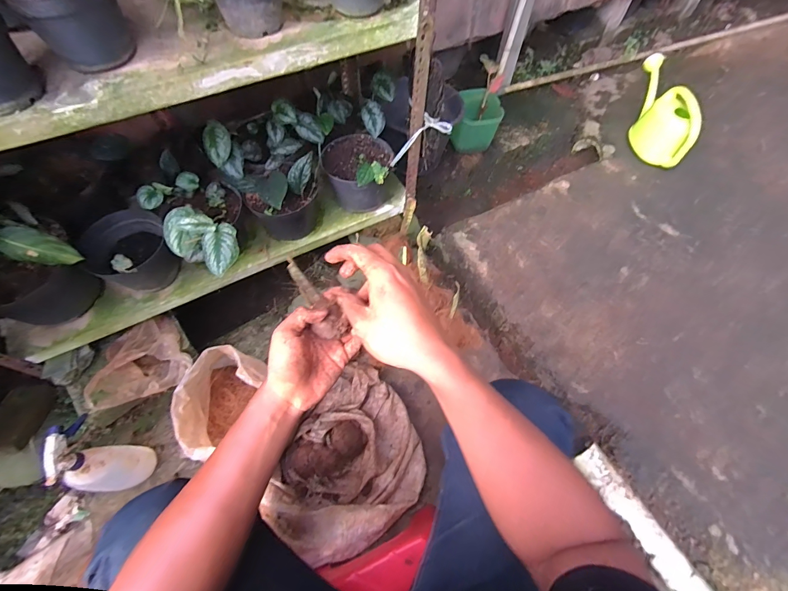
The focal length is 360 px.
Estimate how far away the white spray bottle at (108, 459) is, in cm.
69.5
